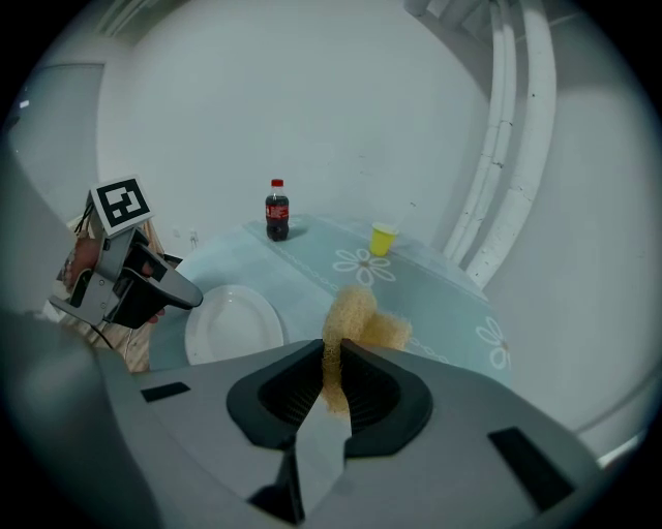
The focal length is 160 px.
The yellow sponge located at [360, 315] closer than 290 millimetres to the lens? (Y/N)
Y.
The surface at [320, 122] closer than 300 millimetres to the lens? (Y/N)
N.
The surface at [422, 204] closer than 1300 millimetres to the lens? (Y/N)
Y.
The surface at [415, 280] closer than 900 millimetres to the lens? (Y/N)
Y.
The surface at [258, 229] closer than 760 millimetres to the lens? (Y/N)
Y.
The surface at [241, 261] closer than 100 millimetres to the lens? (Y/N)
N.
